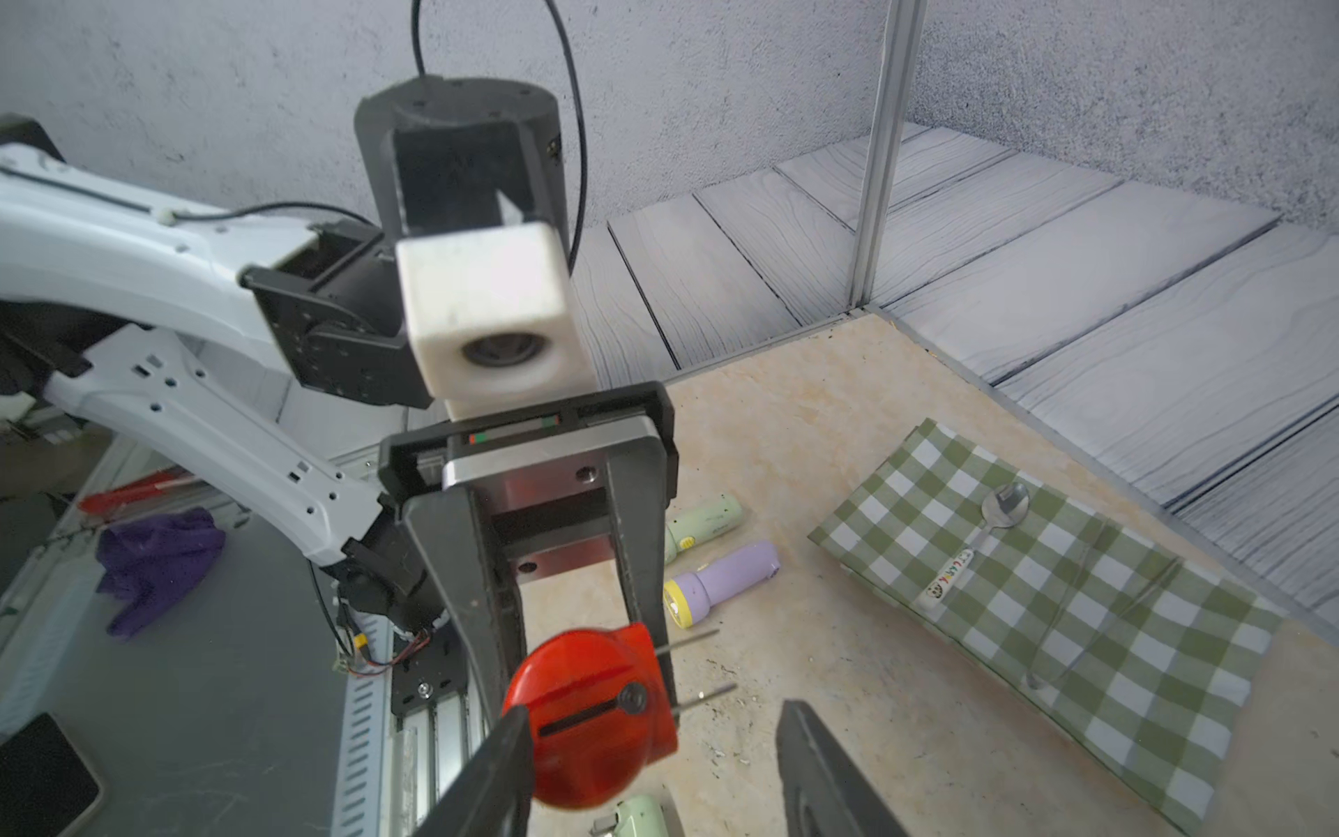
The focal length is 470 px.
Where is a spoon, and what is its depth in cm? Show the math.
Position in the image: (1006, 503)
Opposite edges: (917, 596), (1025, 486)
Size in the image = √((1025 - 917)² + (596 - 486)²) = 154 px
True size ≈ 16.0 cm
Depth = focal length · true size / size in the image = 470 · 16.0 / 154 = 48.8 cm
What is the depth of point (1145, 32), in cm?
41.1
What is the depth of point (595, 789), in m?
0.099
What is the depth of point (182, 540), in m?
0.576
